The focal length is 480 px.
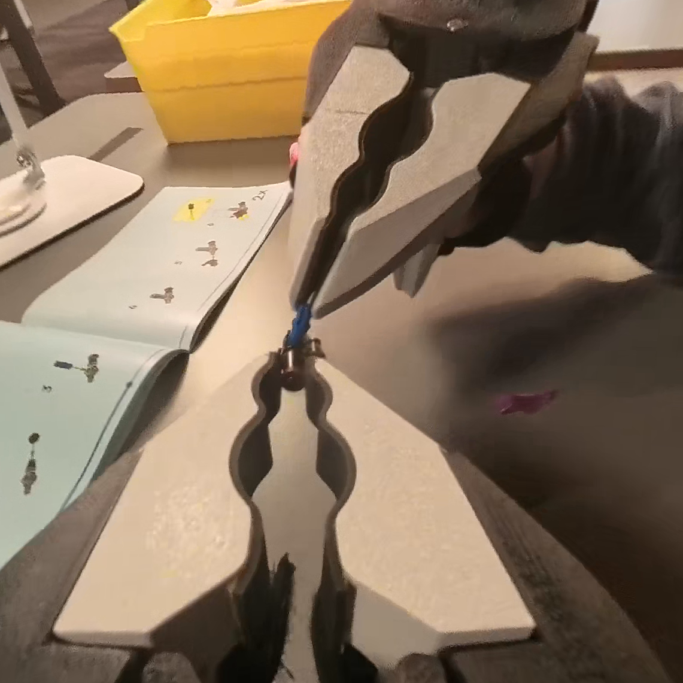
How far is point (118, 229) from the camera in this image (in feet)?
1.279

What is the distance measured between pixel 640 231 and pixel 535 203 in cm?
5.9

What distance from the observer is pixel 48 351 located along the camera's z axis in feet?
0.825

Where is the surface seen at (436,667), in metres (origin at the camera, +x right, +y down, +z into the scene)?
(0.011, 0.041, 0.055)

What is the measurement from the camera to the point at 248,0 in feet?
1.928

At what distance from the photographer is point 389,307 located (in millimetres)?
287

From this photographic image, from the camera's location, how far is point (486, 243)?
0.861 feet

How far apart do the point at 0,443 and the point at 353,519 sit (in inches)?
8.80

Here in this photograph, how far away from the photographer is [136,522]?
0.241ft

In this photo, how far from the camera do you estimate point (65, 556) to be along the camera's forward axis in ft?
0.216

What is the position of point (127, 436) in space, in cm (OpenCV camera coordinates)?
(-10.6, 4.8, 22.2)

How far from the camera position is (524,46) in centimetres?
18.0

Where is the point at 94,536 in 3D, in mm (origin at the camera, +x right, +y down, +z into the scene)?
(-40, 32, 70)

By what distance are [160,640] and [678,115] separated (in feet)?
0.965

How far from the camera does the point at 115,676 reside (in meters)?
0.051
